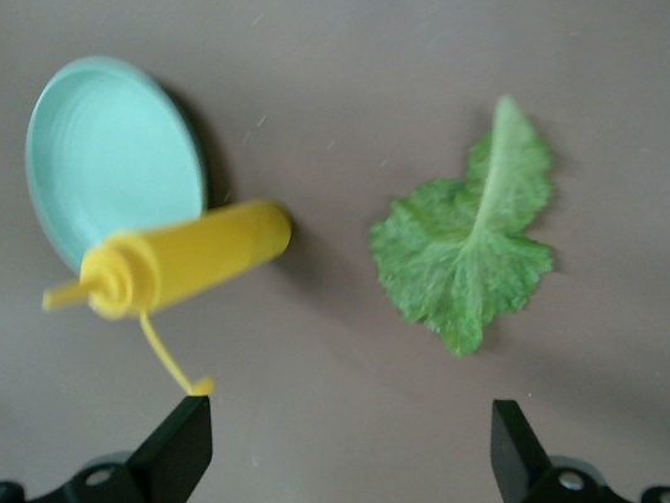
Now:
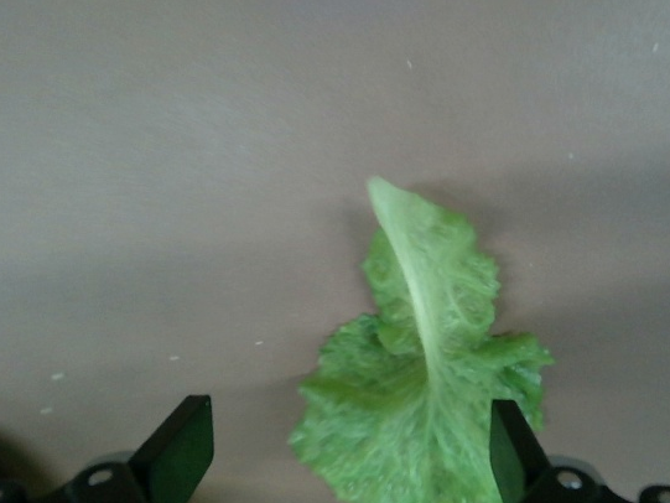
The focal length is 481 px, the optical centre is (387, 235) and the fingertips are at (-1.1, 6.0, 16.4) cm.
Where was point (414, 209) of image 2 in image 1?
[518, 127]
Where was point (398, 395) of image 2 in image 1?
[447, 236]
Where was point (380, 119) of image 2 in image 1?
[533, 60]
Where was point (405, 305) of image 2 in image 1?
[481, 185]
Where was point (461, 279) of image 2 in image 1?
[523, 187]
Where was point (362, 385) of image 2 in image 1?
[429, 220]
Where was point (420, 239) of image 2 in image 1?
[511, 148]
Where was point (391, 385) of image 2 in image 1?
[446, 229]
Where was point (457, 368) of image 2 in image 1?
[490, 238]
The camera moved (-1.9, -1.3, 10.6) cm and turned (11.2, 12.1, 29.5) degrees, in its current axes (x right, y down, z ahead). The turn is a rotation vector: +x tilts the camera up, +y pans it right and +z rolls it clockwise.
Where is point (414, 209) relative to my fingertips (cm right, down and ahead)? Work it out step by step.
In image 1: (518, 127)
Lens distortion: small
Corrected for the turn = (518, 127) rotated by (-11.2, -12.1, -29.5) degrees = (372, 198)
Parallax in x = 372 - 414 = -42 px
Pixels from centre = 372 - 387 = -15 px
Depth = (focal length * move right - pixels from centre * move ahead) / parallax = (481 * (-1.9) - (-15) * 10.6) / (-42) = (-913.9 - (-159)) / (-42) = -754.9 / (-42) = 18.0 cm
Right of the camera = (x - centre x) * depth / focal length = (414 - 387) * 18.0 / 481 = 1.0 cm
Down from the camera = (y - centre y) * depth / focal length = (209 - 235) * 18.0 / 481 = -1.0 cm
From the fingertips = (right, down, depth) - fingertips = (1.0, -1.0, 18.0) - (-1.1, 6.0, 16.4) = (2.1, -7.0, 1.6) cm
Between the fingers? no
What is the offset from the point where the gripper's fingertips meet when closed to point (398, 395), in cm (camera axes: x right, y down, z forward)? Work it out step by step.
In image 1: (447, 236)
Lens distortion: small
Corrected for the turn = (447, 236) rotated by (-11.2, -12.1, -29.5) degrees = (366, 323)
Parallax in y = 323 - 395 = -72 px
Pixels from centre = 323 - 235 = 88 px
Depth = (focal length * move down - pixels from centre * move ahead) / parallax = (481 * (-1.3) - 88 * 10.6) / (-72) = (-625.3 - 932.8) / (-72) = -1558.1 / (-72) = 21.6 cm
Right of the camera = (x - centre x) * depth / focal length = (398 - 387) * 21.6 / 481 = 0.5 cm
Down from the camera = (y - centre y) * depth / focal length = (395 - 235) * 21.6 / 481 = 7.2 cm
From the fingertips = (right, down, depth) - fingertips = (0.5, 7.2, 21.6) - (-1.1, 6.0, 16.4) = (1.6, 1.2, 5.2) cm
Between the fingers? no
